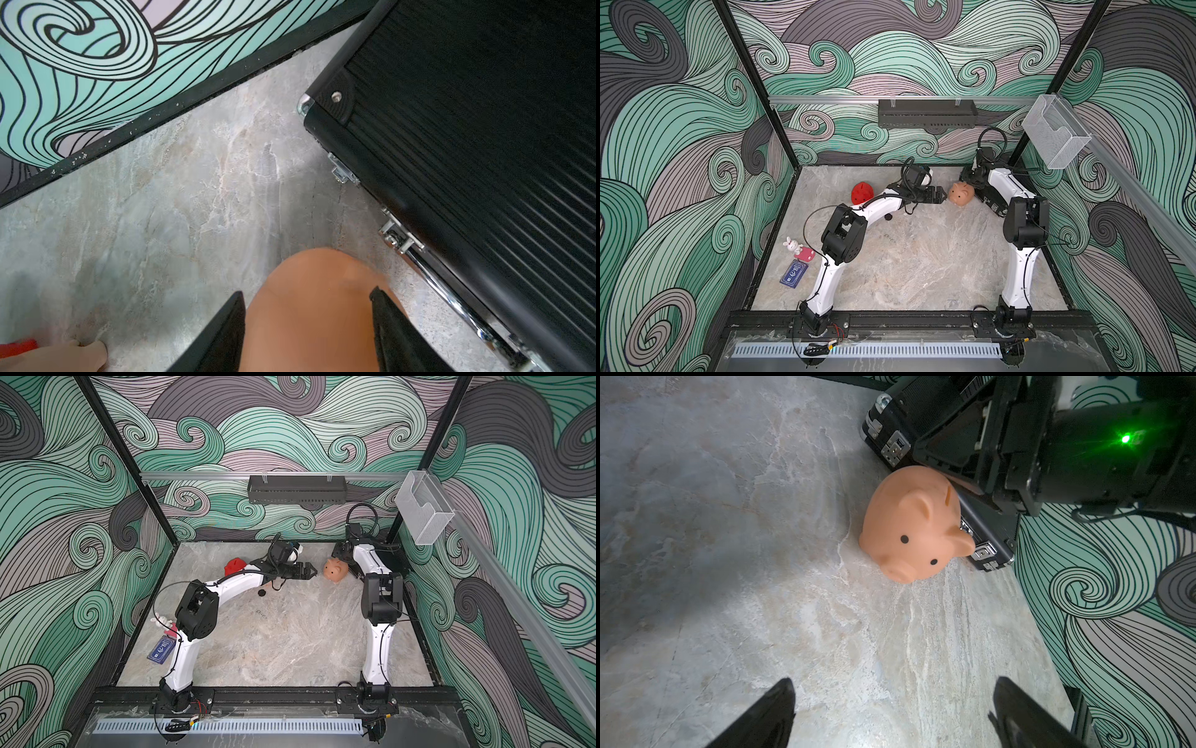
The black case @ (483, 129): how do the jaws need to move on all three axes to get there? 9.6 centimetres to the right, then 6.2 centimetres up, then 5.2 centimetres forward
